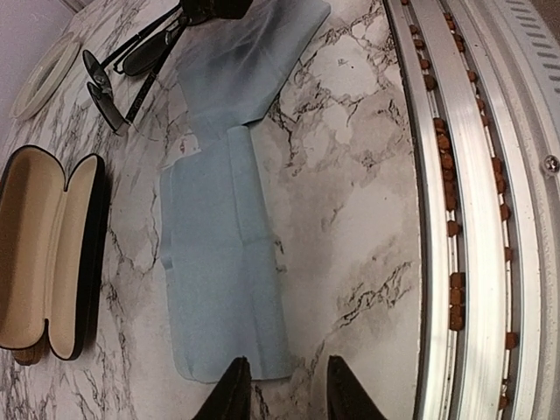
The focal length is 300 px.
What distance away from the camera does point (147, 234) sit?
18.0 centimetres

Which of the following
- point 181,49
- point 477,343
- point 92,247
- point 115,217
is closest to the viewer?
point 477,343

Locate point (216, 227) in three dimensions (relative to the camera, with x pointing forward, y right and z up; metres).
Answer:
(0.159, -0.038, -0.006)

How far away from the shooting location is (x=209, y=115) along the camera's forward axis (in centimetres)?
18.8

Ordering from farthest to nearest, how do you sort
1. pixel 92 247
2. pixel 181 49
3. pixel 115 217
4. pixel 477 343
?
pixel 181 49 → pixel 115 217 → pixel 92 247 → pixel 477 343

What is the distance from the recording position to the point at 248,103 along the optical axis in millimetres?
178

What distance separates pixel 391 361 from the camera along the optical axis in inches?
4.53

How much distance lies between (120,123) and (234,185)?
133 mm

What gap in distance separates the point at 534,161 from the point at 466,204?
1.97 inches

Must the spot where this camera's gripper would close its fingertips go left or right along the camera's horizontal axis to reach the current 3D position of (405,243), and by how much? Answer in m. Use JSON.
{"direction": "right", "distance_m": 0.054}

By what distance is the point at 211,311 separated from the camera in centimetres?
14.9

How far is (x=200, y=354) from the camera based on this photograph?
144 millimetres

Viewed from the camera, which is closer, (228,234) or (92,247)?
(228,234)

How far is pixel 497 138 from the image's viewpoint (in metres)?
0.13

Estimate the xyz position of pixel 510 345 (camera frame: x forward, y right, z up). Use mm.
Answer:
(103, 106, -61)

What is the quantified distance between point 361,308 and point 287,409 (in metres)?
0.06

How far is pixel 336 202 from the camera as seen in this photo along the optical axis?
145 mm

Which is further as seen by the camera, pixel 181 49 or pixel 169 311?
pixel 181 49

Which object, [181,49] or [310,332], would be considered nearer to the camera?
[310,332]

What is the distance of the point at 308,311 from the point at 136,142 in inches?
7.25

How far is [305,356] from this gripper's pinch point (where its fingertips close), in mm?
38

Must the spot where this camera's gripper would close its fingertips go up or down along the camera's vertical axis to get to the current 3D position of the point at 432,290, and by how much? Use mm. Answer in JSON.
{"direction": "up", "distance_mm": 19}

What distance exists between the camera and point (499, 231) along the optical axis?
117 millimetres

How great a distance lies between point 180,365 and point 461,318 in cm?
15.0

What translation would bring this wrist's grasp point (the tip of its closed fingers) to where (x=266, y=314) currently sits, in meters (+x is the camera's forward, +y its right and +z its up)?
(0.045, -0.010, 0.005)

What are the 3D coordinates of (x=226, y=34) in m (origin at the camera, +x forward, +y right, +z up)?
(0.217, -0.051, 0.155)

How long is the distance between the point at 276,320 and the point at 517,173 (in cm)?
14.5
